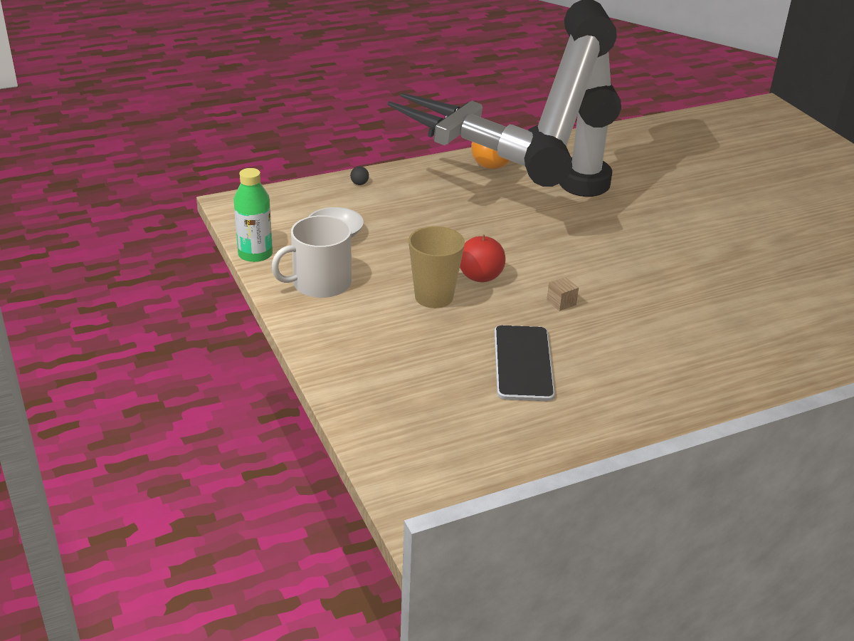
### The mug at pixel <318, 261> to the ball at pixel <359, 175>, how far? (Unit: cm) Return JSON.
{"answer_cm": 33}

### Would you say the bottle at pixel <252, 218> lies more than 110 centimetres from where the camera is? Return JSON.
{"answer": true}

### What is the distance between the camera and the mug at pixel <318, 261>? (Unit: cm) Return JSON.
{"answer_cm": 157}

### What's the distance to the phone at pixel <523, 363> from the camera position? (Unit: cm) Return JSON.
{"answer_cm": 148}

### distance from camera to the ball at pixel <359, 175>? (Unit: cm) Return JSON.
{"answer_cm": 186}

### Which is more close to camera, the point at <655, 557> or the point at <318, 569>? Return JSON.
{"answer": "point at <655, 557>"}

